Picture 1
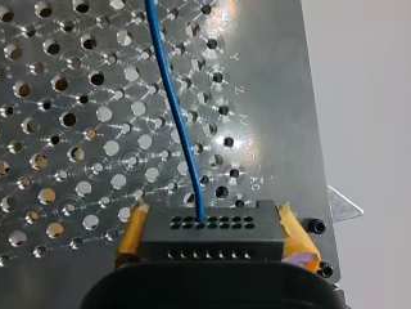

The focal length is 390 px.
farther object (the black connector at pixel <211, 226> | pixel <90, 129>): pixel <90, 129>
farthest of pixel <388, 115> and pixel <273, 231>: pixel <388, 115>
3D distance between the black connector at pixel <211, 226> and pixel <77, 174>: 12.8 cm
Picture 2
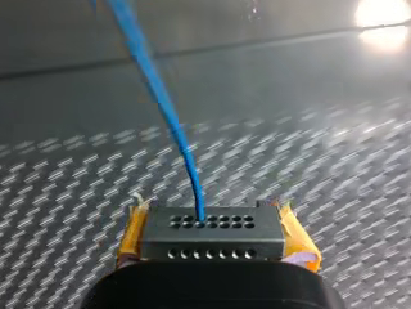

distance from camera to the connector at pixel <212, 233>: 11.9 cm
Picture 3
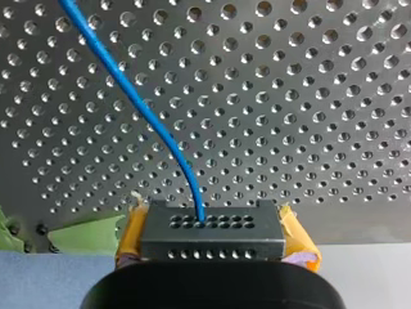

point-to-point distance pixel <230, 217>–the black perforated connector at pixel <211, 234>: 1.1 cm
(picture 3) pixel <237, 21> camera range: 23.4 cm
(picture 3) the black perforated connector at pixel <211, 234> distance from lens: 11.8 cm
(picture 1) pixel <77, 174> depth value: 22.2 cm
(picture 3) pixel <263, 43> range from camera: 24.5 cm
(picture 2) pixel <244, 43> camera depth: 27.1 cm
